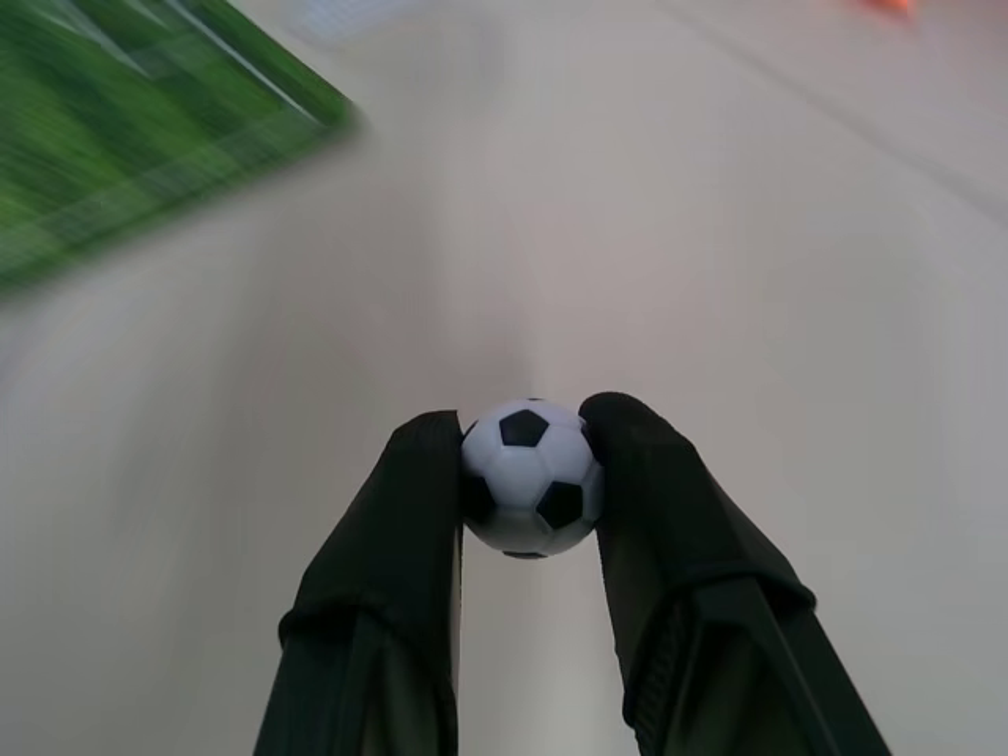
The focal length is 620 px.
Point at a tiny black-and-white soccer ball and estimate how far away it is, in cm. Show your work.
Location: (526, 478)
Edge pixels: (533, 399), (533, 556)
Apparent size = 556 - 399 = 157 px
True size ≈ 2.1 cm
Distance = focal length · true size / apparent size = 620 · 2.1 / 157 = 8.3 cm
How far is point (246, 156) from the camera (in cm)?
19.8
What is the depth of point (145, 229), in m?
0.178
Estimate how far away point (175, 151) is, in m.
0.193
